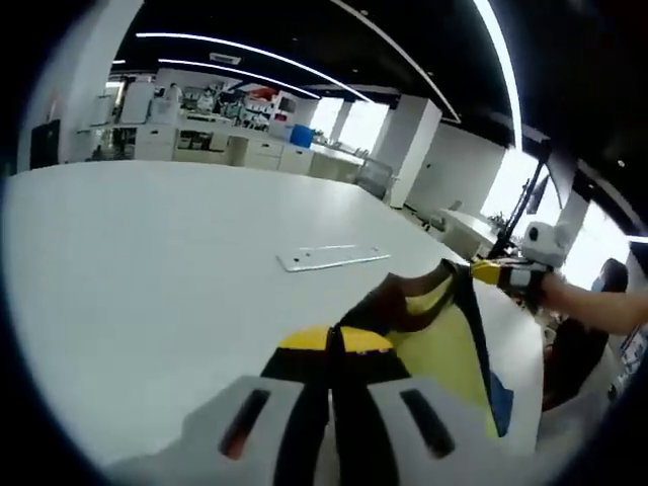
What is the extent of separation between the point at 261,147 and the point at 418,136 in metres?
3.241

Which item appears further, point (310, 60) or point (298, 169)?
point (310, 60)

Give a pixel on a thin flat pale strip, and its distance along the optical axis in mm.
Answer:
[332, 257], 427 mm

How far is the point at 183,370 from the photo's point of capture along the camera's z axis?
0.141 metres

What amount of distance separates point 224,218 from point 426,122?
4517mm

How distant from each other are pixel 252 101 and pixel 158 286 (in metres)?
6.531

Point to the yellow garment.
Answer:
(440,344)

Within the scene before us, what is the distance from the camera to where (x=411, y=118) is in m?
3.637

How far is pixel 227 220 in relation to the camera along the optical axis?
0.409 metres

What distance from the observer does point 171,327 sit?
17.3cm

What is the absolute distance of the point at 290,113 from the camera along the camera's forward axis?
438.4 centimetres

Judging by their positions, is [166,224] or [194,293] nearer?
[194,293]

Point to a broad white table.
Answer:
[132,273]

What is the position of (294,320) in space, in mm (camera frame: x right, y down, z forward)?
(-50, 106, 260)

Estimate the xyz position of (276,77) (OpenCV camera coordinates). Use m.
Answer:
(-1.659, -4.820, 4.882)

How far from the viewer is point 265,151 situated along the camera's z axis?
198.4 cm

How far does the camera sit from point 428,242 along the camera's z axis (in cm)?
75.6

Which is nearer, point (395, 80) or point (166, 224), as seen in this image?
point (166, 224)

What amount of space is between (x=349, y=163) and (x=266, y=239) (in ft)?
8.804

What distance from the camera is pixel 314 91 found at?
5.703 metres
